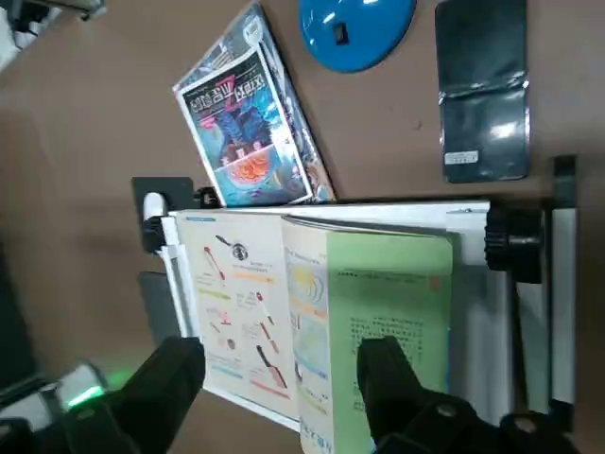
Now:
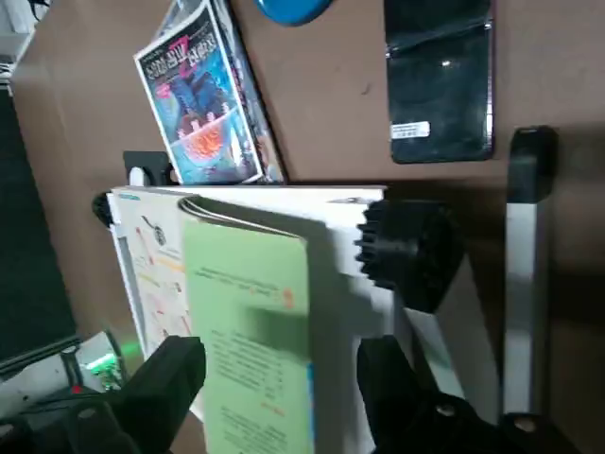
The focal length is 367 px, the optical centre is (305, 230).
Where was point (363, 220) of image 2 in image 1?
[485, 224]
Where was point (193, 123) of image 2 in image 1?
[238, 151]
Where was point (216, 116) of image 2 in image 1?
[262, 145]
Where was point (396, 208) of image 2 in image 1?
[511, 214]
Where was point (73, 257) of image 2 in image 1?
[43, 289]
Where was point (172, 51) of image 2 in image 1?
[218, 88]
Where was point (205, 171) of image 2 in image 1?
[250, 194]
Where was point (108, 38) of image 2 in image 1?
[121, 70]
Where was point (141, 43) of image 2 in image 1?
[163, 78]
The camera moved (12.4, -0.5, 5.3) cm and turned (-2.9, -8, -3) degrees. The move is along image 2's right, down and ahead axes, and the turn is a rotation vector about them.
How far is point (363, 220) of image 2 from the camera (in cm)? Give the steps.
Same point in image 1: (485, 224)
Lens distortion: small
With the camera's turn undone = (485, 224) rotated by (2.9, 8, 3) degrees = (555, 216)
Disparity in x = 555 - 363 = 192 px
Pixels from centre = 555 - 305 = 250 px
Depth = (focal length * move right - pixels from centre * move ahead) / disparity = (367 * 12.4 - 250 * 5.3) / 192 = (4550.8 - 1325) / 192 = 3225.8 / 192 = 16.8 cm
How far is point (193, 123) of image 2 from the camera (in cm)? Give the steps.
Same point in image 1: (238, 151)
Lens distortion: small
With the camera's turn undone = (238, 151) rotated by (2.9, 8, 3) degrees = (294, 131)
Disparity in x = 294 - 193 = 101 px
Pixels from centre = 294 - 305 = -11 px
Depth = (focal length * move right - pixels from centre * move ahead) / disparity = (367 * 12.4 - (-11) * 5.3) / 101 = (4550.8 - (-58.3)) / 101 = 4609.1 / 101 = 45.6 cm
